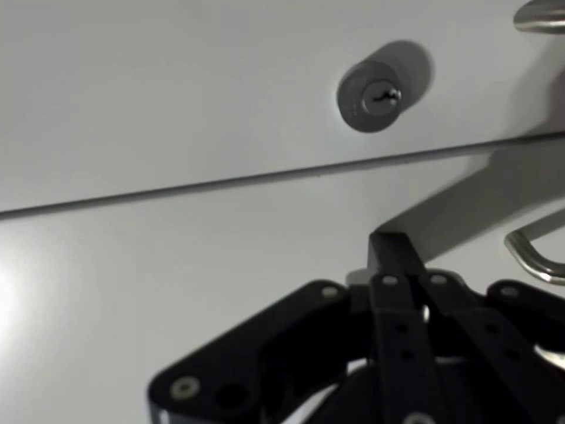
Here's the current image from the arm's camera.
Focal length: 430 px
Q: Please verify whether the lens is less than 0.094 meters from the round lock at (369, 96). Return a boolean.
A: False
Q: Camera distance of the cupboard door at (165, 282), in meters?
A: Around 0.188 meters
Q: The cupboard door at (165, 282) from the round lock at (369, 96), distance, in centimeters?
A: Around 11.4 centimeters
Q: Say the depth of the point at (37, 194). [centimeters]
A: Around 17.3 centimeters
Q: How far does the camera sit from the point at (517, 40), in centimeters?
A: Around 14.0 centimeters
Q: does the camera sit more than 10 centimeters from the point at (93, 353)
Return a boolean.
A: True
